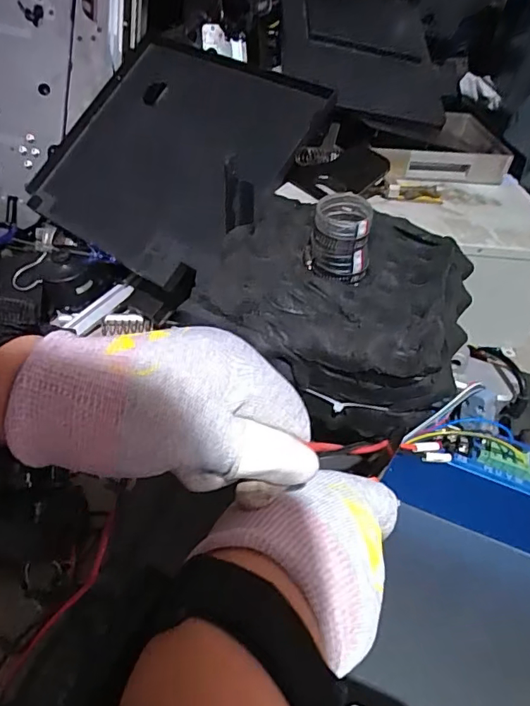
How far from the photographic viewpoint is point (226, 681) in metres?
0.142

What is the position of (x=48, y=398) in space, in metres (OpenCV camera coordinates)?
(-0.076, 0.016, 0.172)

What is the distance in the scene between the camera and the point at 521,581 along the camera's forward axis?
1.243 ft

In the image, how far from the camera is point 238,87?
83.1 centimetres

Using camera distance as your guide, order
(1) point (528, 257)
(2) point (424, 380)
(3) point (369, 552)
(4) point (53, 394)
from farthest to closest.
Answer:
(1) point (528, 257), (2) point (424, 380), (3) point (369, 552), (4) point (53, 394)

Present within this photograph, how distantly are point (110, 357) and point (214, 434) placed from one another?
1.87 inches

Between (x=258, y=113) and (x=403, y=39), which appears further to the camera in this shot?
(x=403, y=39)

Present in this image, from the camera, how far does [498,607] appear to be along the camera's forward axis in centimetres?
37.3

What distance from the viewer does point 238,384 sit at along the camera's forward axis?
0.625ft

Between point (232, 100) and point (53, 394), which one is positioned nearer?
point (53, 394)

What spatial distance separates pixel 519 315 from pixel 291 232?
16.22 inches

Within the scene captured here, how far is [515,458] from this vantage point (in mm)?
365

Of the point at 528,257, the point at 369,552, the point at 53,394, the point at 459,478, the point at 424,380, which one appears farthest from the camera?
the point at 528,257

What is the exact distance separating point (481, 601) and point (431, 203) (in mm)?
563

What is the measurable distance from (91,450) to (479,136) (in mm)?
965

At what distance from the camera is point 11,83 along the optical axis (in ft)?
2.734

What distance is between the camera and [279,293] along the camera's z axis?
1.189 feet

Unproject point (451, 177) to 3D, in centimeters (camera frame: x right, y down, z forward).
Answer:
(31.1, -29.3, 82.0)

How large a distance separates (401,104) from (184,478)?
1.014 m

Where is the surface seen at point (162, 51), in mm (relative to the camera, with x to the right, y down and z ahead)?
(-180, -533, 865)

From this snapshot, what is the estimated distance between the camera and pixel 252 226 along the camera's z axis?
1.362ft

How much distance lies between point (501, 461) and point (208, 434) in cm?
27.8

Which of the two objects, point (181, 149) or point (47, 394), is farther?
point (181, 149)
